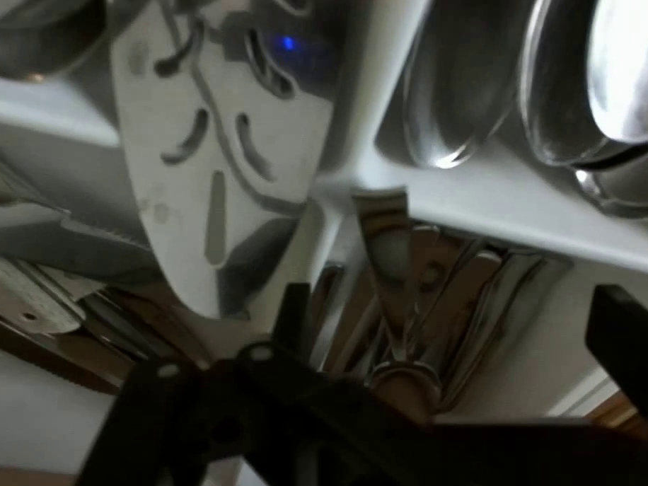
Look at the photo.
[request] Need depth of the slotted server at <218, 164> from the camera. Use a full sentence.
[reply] From the viewpoint of this photo, the slotted server at <218, 164> is 121 millimeters away.
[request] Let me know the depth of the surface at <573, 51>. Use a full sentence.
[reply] The camera sees the surface at <573, 51> at a depth of 124 millimeters.
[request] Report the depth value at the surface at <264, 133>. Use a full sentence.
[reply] Looking through the camera, the surface at <264, 133> is about 117 millimeters away.
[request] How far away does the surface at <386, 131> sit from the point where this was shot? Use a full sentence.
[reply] The camera is separated from the surface at <386, 131> by 142 millimeters.
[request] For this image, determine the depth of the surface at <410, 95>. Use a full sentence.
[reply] The image puts the surface at <410, 95> at a depth of 136 millimeters.
